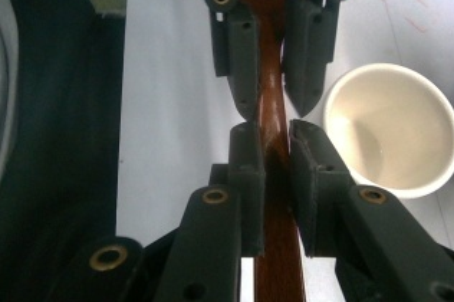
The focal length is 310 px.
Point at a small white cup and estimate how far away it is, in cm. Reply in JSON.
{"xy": [391, 127], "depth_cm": 18.0}
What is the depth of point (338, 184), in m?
0.072
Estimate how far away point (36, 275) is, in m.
0.237
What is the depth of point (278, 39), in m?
0.114
